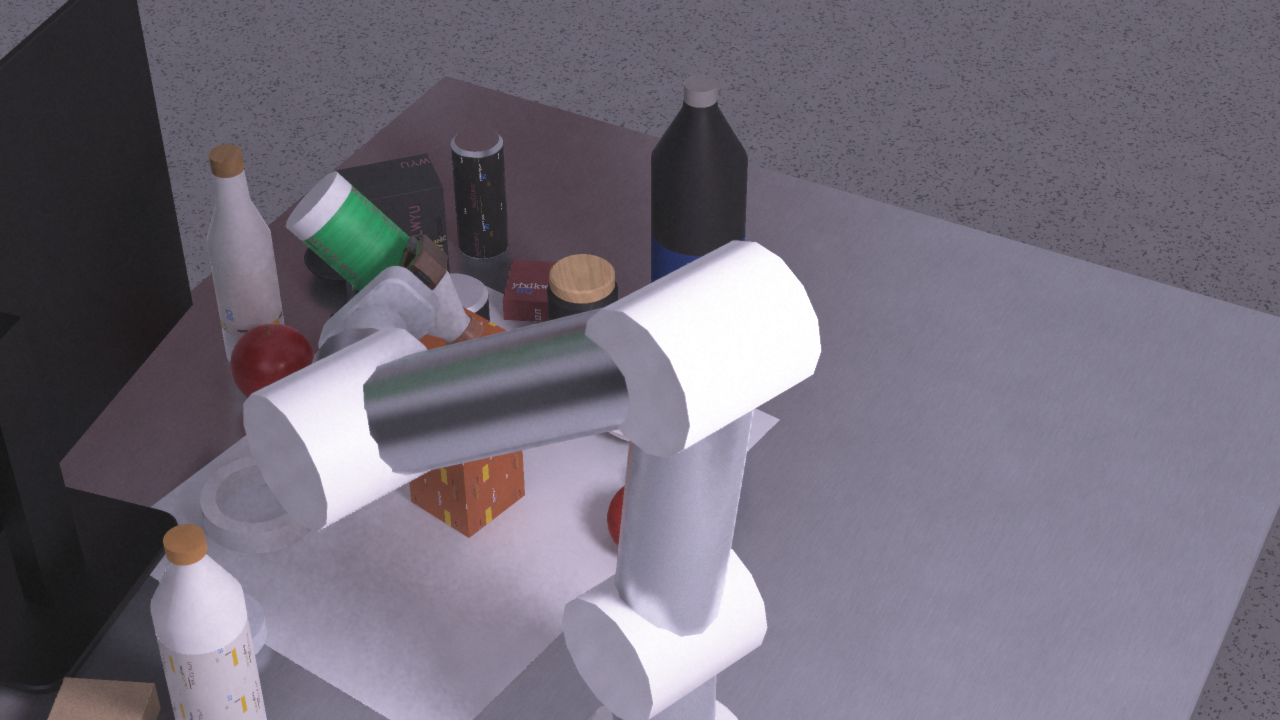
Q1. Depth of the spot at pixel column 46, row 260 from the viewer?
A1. ~5.3 feet.

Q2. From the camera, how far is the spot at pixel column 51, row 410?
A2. ~5.4 feet.

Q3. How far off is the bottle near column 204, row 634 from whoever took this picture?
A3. ~4.8 feet.

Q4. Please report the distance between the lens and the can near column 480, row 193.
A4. ~6.6 feet.

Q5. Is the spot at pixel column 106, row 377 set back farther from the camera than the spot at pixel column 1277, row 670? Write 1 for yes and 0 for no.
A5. 0

